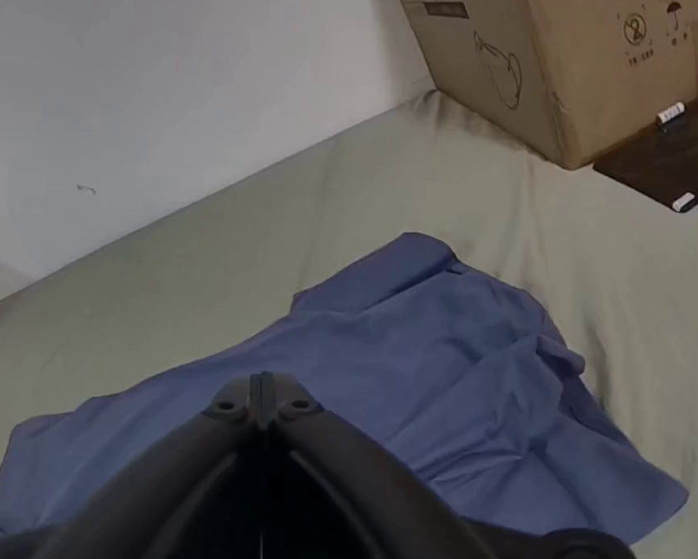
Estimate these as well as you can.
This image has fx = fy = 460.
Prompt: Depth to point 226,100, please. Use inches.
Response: It's 39.8 inches away.

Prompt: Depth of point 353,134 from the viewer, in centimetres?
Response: Point 353,134 sits about 102.6 centimetres away.

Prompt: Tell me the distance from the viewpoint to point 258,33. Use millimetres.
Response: Close to 940 millimetres.

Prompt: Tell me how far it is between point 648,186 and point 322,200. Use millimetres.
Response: Just about 518 millimetres.

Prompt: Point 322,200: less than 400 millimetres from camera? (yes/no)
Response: No.

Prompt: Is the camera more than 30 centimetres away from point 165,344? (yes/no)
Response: Yes.

